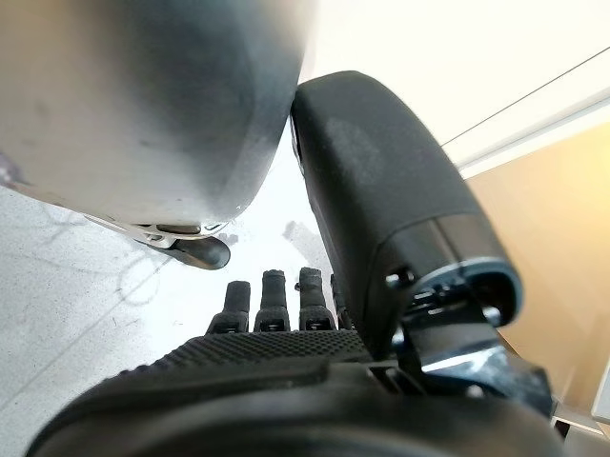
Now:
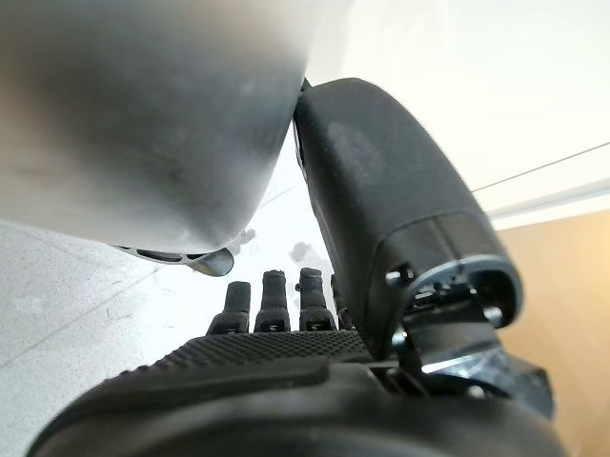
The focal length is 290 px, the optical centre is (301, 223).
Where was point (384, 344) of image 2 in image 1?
on the gripper
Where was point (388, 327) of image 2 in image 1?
on the gripper
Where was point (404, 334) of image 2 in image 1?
on the gripper
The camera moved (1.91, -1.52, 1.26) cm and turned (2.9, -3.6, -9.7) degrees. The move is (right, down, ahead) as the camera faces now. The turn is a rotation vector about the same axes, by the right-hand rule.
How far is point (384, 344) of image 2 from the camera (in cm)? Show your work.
Match in image 1: it moves with the camera, so can't triangulate
Depth by eye: about 5.6 cm
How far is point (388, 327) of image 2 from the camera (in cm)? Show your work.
Match in image 1: it moves with the camera, so can't triangulate
Depth by eye: about 5.3 cm
